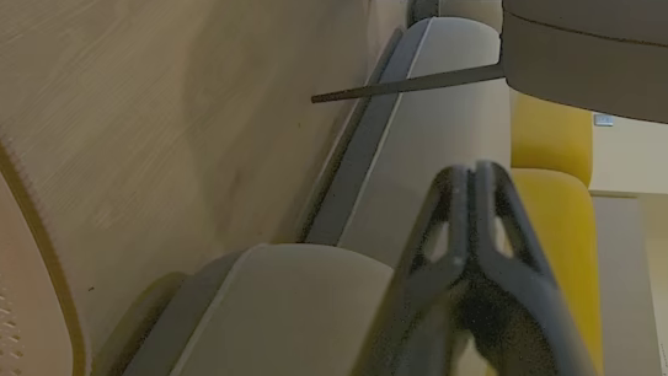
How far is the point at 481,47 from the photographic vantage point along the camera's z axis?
1.69m

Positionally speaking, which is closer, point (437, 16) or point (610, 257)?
point (437, 16)

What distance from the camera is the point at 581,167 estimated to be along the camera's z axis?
2254mm

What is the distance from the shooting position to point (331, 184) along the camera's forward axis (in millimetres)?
1422

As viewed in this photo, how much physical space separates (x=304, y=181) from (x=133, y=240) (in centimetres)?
49.4

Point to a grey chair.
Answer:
[662, 14]

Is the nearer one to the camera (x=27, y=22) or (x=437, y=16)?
(x=27, y=22)

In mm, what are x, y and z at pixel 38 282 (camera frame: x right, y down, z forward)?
(-208, 65, 506)

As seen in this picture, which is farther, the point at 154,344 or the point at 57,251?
the point at 154,344

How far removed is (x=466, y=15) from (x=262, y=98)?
1.04m

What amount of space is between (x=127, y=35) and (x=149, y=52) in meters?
0.04

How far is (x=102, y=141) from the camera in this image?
0.76 metres

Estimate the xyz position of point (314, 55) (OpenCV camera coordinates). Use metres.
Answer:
(-0.042, -0.278, 1.276)

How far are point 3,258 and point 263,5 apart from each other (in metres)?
0.68

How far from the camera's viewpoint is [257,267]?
0.80m

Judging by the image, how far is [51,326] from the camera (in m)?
0.52

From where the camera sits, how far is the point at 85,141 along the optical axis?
729 mm

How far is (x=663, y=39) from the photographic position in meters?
0.87
